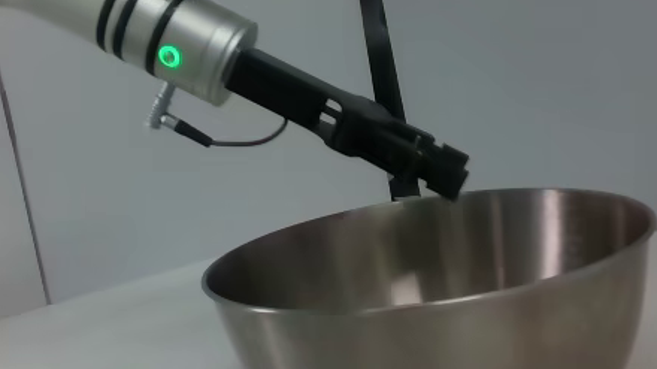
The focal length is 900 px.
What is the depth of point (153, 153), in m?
0.892
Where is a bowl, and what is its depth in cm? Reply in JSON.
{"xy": [442, 341], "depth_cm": 37.4}
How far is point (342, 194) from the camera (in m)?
0.982
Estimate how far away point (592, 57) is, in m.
0.734
